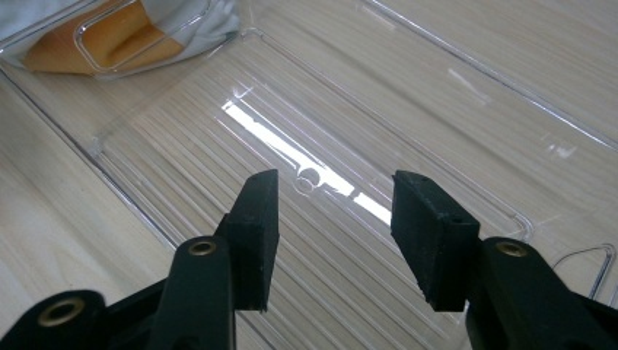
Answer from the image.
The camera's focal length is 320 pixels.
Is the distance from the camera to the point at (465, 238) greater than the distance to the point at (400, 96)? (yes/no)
no
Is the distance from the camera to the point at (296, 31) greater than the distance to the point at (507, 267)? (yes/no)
yes
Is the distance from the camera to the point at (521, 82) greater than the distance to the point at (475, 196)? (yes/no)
yes
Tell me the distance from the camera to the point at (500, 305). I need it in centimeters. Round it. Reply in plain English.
It's 6 cm away.
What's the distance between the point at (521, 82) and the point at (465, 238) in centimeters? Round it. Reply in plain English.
roughly 24 cm
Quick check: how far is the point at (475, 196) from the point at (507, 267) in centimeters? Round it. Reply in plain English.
About 16 cm, straight-line.
